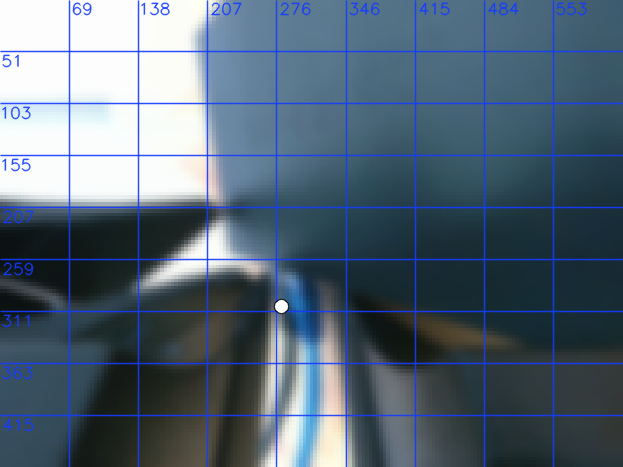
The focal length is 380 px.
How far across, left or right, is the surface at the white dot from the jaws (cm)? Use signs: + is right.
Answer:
-1.0
